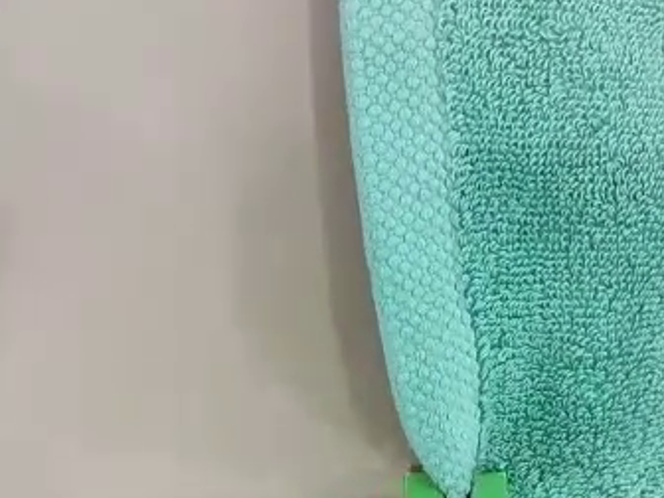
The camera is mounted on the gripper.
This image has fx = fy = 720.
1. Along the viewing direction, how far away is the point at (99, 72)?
13.2 centimetres.
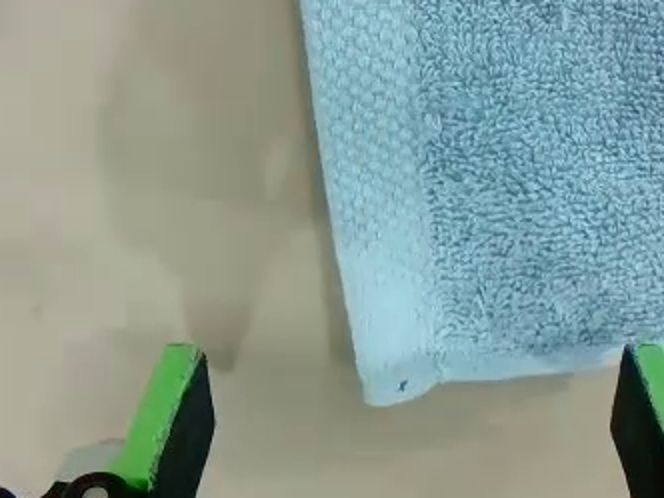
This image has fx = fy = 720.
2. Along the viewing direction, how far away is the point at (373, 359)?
15.6 centimetres.
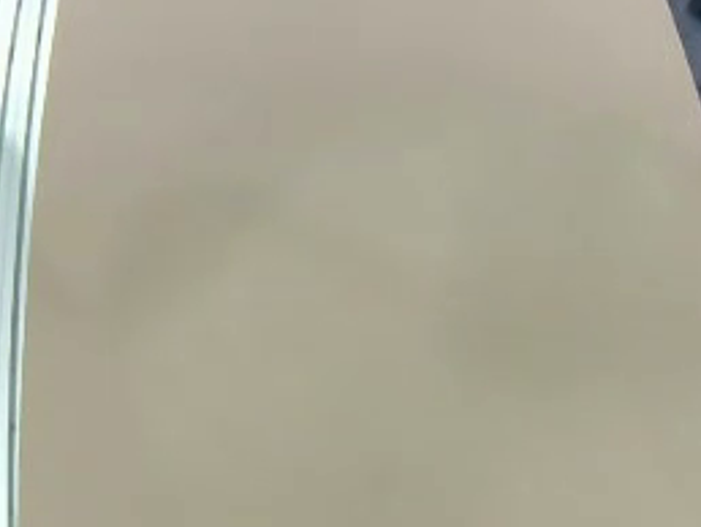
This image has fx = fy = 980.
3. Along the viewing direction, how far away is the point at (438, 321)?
75.7 centimetres.
